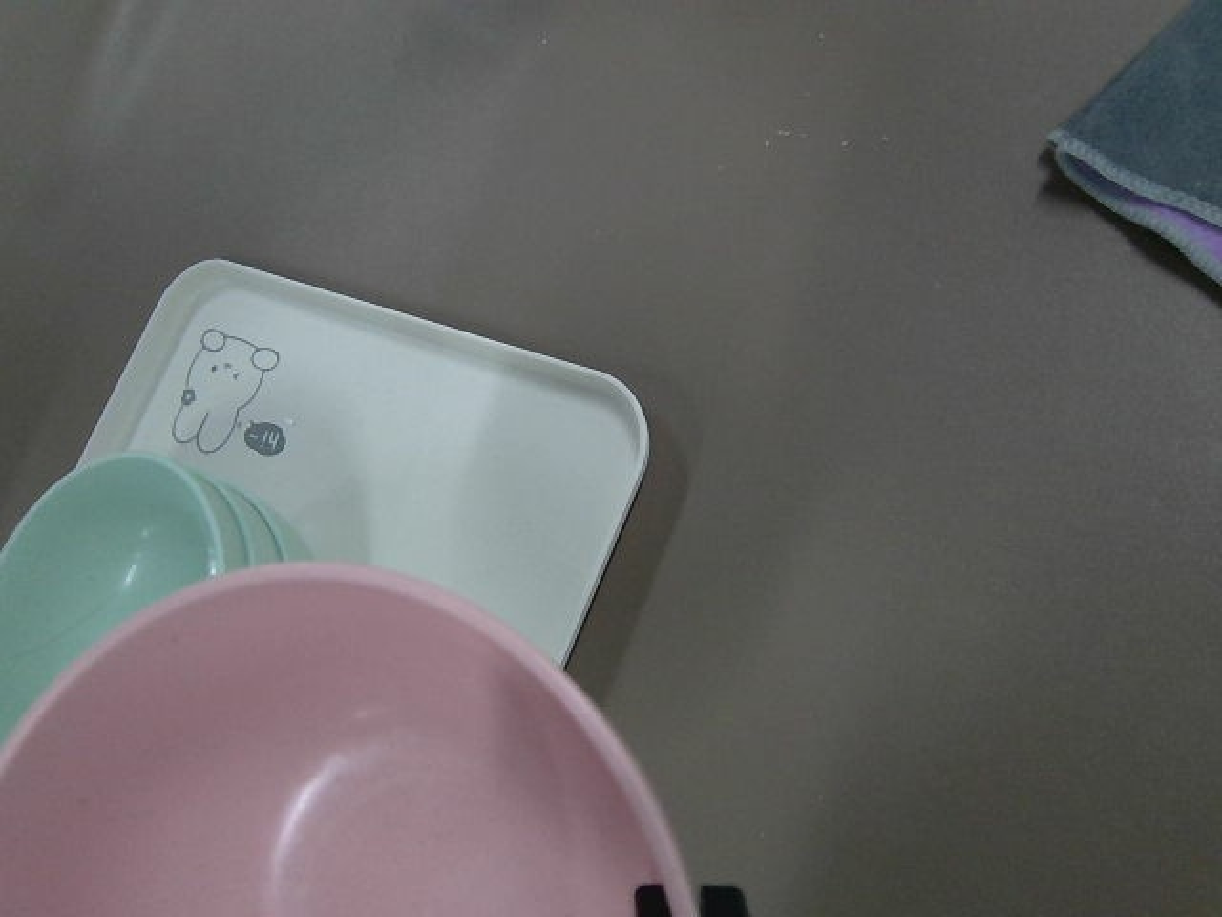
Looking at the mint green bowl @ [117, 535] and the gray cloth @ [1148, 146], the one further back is the mint green bowl.
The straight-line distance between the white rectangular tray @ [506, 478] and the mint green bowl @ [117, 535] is 0.169m.
